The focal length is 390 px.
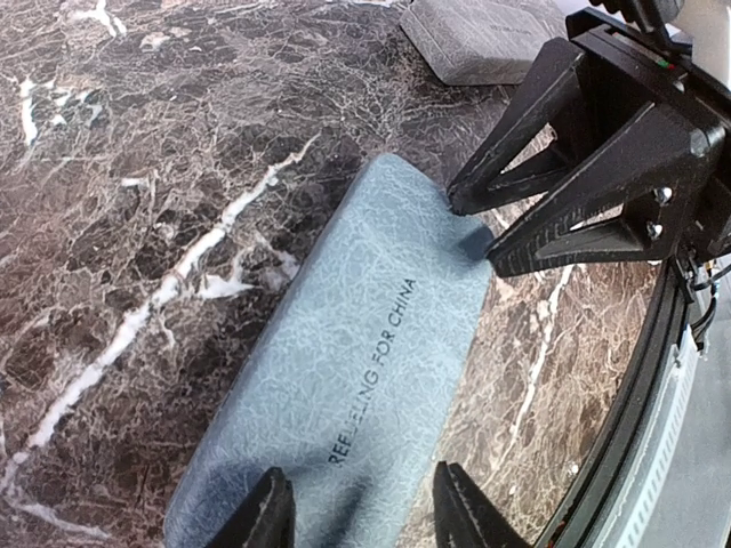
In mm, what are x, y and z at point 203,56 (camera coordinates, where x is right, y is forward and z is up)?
(-74, 162, 107)

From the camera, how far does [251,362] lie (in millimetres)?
108

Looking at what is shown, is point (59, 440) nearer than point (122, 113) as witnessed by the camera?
Yes

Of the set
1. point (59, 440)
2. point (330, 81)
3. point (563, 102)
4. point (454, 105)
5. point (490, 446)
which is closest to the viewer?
point (59, 440)

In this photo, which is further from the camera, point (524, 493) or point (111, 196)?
point (524, 493)

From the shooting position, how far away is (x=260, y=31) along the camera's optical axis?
182 mm

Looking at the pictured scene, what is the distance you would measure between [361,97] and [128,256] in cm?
14.2

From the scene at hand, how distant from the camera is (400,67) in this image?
220 millimetres

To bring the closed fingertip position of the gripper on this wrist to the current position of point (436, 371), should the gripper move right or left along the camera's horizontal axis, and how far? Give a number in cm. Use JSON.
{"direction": "right", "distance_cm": 2.5}

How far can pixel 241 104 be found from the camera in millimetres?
163

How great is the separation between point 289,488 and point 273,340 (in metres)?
0.041

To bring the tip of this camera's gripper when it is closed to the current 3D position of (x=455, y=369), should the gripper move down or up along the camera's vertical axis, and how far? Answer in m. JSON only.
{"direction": "up", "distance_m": 0.022}

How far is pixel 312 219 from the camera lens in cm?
16.3

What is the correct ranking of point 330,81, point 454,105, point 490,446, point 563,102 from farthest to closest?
point 454,105 > point 330,81 > point 490,446 > point 563,102

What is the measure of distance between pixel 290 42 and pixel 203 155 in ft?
0.300

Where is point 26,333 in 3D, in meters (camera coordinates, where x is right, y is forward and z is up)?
(-0.113, 0.101, -0.020)

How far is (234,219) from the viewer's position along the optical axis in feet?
0.484

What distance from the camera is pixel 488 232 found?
0.517 ft

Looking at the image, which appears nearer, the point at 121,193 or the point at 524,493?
the point at 121,193

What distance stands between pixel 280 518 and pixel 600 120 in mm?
176

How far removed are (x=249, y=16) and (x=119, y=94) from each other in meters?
0.090

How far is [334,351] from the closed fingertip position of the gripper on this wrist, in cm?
4.0

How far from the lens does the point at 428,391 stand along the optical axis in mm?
124

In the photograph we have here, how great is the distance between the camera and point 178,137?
146 mm

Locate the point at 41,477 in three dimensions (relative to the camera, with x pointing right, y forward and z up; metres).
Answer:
(-0.105, 0.090, -0.068)

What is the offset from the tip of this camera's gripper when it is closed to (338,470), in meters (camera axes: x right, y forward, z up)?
(-0.007, 0.010, -0.001)

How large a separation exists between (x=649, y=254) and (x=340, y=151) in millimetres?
142
